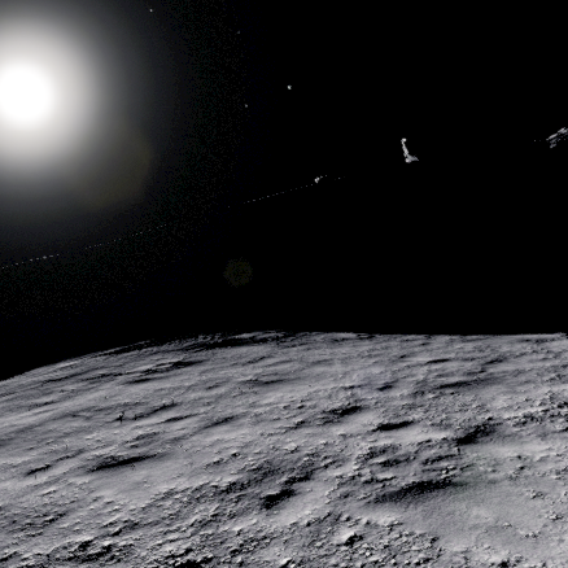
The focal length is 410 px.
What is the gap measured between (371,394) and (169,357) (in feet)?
29.3

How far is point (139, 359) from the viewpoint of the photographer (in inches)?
587

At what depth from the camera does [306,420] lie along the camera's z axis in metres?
6.59

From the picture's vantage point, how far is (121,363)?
14.7 meters

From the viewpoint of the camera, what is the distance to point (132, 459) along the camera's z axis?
19.7 feet

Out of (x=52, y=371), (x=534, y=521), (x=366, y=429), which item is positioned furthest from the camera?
(x=52, y=371)

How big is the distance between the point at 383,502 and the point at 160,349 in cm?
1376

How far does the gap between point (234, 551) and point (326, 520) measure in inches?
34.6

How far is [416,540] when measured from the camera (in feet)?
10.5

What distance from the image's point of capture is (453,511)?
3.54 metres

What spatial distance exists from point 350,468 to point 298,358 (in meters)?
6.99

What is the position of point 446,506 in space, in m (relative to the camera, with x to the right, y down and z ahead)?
(1.52, 2.09, 3.64)

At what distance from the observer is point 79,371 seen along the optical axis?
1466 centimetres

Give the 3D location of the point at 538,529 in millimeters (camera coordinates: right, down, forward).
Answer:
(2060, 2003, 3120)

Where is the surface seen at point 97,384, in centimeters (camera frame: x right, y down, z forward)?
(-540, 302, 1200)

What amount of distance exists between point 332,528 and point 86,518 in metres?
2.81

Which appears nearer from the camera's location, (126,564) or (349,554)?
(349,554)

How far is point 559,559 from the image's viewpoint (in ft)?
9.05

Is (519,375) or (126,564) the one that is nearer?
(126,564)

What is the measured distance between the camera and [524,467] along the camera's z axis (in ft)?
13.6

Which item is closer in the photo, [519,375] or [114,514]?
[114,514]

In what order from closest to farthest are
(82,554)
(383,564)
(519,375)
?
(383,564) < (82,554) < (519,375)

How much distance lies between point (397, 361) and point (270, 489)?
6.31 m
